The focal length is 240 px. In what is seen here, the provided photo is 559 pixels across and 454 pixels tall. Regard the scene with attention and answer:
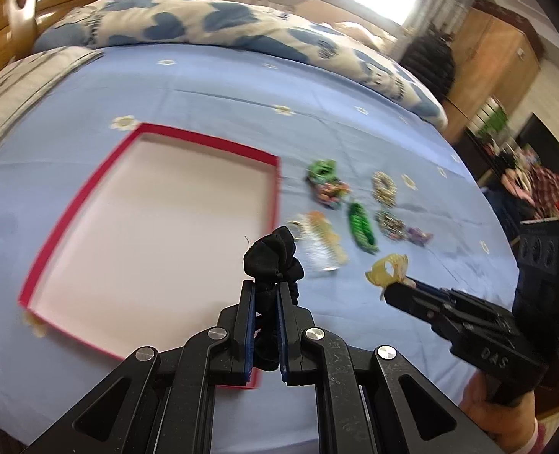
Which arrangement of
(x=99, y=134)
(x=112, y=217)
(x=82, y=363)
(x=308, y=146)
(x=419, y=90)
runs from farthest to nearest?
(x=419, y=90), (x=308, y=146), (x=99, y=134), (x=112, y=217), (x=82, y=363)

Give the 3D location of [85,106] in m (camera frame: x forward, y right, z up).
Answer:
(0.285, -0.357, 0.230)

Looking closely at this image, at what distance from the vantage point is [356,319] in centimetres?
23.6

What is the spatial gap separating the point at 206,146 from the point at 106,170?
0.14 metres

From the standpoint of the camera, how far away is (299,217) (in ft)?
0.99

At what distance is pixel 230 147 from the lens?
31.3 cm

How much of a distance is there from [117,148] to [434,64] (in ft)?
8.62

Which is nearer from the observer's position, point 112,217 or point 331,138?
point 112,217

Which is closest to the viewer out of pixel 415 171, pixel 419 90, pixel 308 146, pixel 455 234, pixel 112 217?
pixel 112 217

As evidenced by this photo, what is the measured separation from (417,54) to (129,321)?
8.549 ft

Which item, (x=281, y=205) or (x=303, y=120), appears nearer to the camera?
(x=281, y=205)

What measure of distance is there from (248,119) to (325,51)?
0.61 m

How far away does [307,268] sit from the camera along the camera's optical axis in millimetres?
257

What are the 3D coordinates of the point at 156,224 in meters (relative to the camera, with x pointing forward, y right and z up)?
(0.223, -0.128, 0.003)

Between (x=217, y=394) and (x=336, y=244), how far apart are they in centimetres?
20.7

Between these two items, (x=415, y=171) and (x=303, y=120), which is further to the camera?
(x=415, y=171)

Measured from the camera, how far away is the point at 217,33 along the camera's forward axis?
584 millimetres

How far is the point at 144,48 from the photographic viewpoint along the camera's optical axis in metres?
0.49

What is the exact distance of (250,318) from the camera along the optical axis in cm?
8.8

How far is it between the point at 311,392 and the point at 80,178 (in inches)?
13.87

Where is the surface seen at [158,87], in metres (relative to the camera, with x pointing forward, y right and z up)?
(0.379, -0.244, 0.292)

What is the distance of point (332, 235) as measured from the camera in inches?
11.34

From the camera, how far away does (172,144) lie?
0.983 feet
